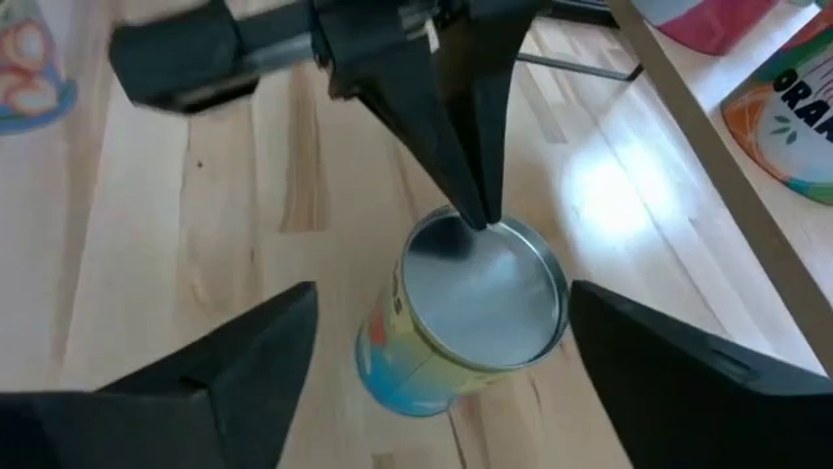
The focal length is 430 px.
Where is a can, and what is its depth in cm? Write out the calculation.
Location: (466, 321)
Opposite edges: (389, 280), (538, 360)
Apparent span = sqrt((538 - 389)^2 + (360 - 280)^2) = 169 px
Real span ≈ 6.2 cm
Depth = focal length * real span / apparent span = 430 * 6.2 / 169 = 15.8 cm
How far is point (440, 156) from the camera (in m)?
0.15
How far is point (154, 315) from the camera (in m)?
0.21
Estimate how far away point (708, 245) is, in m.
0.35
